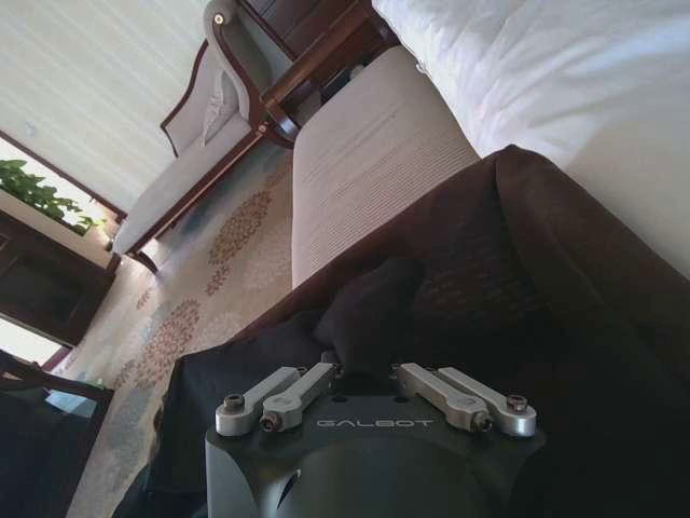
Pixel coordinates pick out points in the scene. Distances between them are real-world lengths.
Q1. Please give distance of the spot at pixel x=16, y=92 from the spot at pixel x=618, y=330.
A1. From the spot at pixel x=16, y=92 to the spot at pixel x=618, y=330 it is 13.0 feet.

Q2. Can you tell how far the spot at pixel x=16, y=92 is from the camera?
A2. The spot at pixel x=16, y=92 lies at roughly 9.9 feet from the camera.

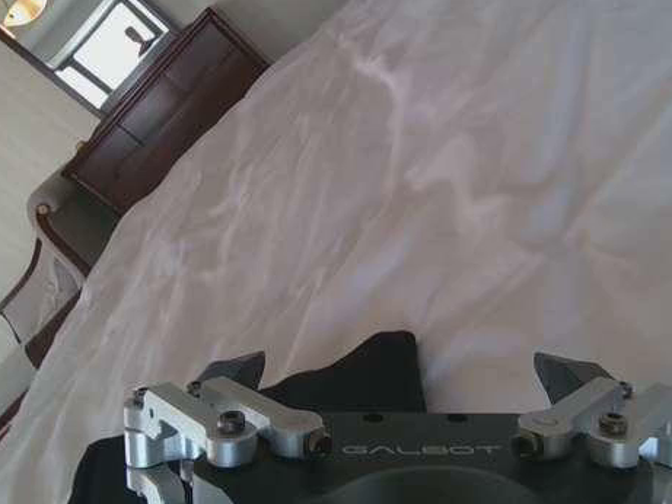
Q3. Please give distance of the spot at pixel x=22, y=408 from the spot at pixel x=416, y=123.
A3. From the spot at pixel x=22, y=408 to the spot at pixel x=416, y=123 it is 2.7 feet.

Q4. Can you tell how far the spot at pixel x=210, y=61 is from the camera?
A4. The spot at pixel x=210, y=61 lies at roughly 9.4 feet from the camera.

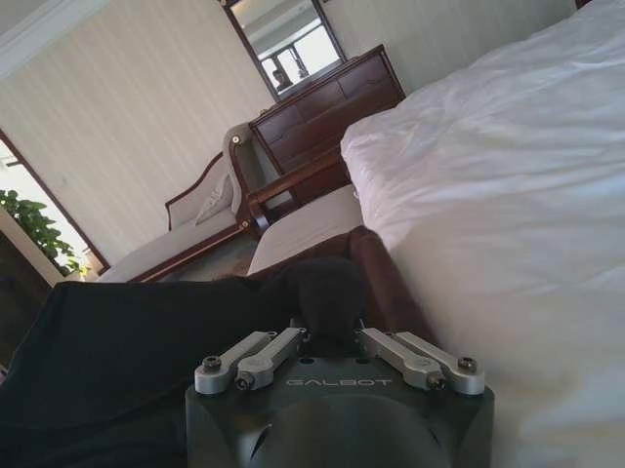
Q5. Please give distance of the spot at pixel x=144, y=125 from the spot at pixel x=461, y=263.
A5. From the spot at pixel x=144, y=125 to the spot at pixel x=461, y=263 it is 11.9 feet.

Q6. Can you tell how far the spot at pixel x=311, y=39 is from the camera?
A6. The spot at pixel x=311, y=39 lies at roughly 10.3 feet from the camera.

